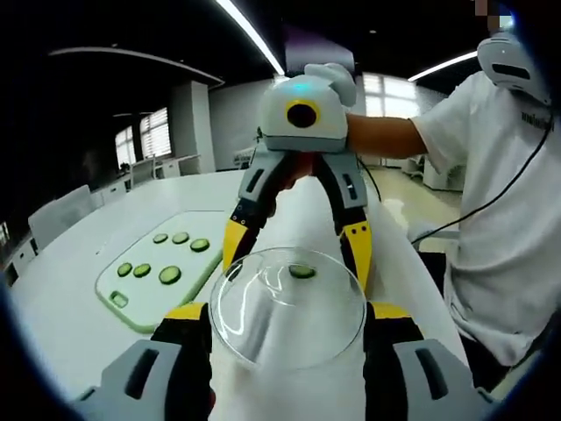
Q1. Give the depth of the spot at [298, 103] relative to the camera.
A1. Approx. 12.0 cm.

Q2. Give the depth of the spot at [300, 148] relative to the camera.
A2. Approx. 16.4 cm.

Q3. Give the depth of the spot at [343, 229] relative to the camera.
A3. Approx. 14.3 cm.

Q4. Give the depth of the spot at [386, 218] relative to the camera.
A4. Approx. 31.2 cm.

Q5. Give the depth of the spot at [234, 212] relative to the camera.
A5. Approx. 15.6 cm.

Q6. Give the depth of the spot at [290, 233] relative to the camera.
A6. Approx. 29.3 cm.

